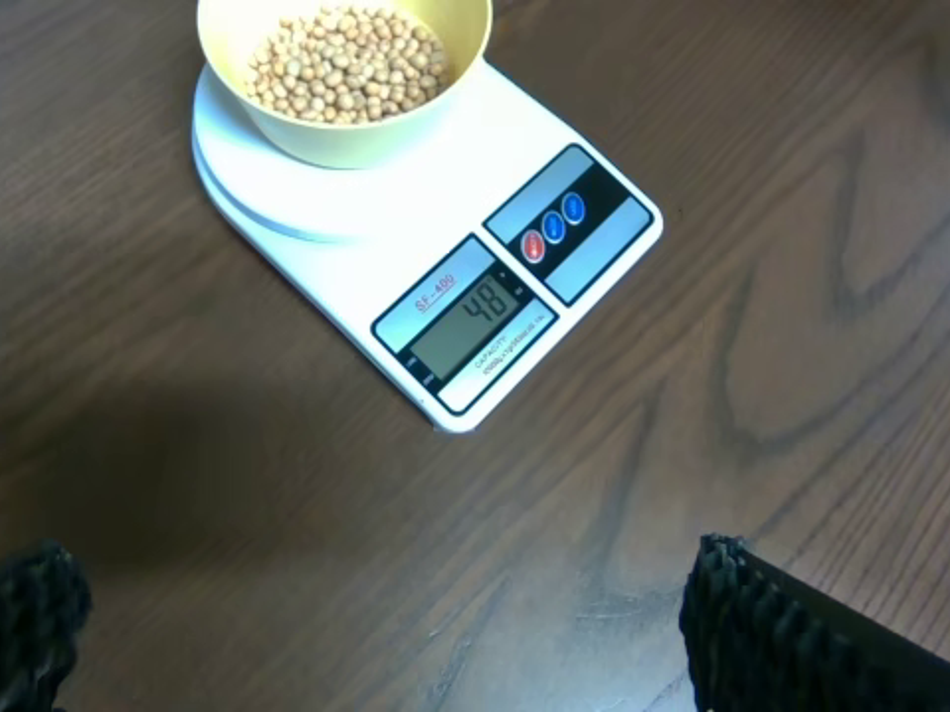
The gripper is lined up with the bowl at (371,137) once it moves one centimetre left and four centimetres up.
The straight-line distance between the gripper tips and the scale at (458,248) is twenty-one centimetres.
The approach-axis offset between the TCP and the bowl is nineteen centimetres.
